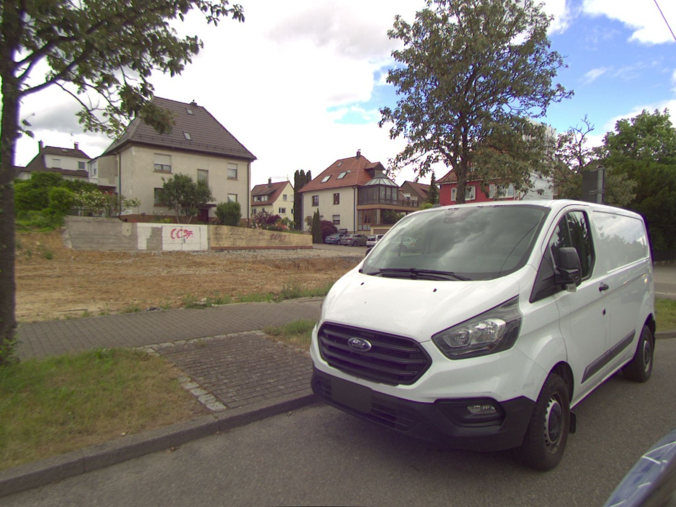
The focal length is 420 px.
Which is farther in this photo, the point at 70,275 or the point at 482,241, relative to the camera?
the point at 70,275

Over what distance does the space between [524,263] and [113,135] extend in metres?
4.59

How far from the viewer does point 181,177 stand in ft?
106

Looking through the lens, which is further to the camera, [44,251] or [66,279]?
[44,251]

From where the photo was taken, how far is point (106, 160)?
1425 inches

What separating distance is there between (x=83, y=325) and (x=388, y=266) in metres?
4.97

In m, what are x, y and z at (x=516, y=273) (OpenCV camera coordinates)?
(1.26, 0.14, 3.03)

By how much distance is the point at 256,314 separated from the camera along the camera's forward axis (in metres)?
7.43

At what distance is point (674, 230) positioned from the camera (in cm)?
3238

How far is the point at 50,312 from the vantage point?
722 centimetres

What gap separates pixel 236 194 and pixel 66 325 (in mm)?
34757

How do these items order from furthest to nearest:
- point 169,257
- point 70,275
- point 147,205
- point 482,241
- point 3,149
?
point 147,205, point 169,257, point 70,275, point 482,241, point 3,149

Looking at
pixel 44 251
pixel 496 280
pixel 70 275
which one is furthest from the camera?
pixel 44 251

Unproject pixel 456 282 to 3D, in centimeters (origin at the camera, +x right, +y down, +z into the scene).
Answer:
(86, 20, 309)

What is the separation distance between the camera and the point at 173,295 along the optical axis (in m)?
10.2

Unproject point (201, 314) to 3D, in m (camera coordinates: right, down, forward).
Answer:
(-2.38, 1.03, 7.22)

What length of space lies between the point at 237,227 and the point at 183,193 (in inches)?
204

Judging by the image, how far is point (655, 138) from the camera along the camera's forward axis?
120 feet

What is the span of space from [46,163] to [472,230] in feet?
201

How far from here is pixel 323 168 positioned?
2501 inches

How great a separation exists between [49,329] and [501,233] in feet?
20.2

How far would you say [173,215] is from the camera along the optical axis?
1396 inches
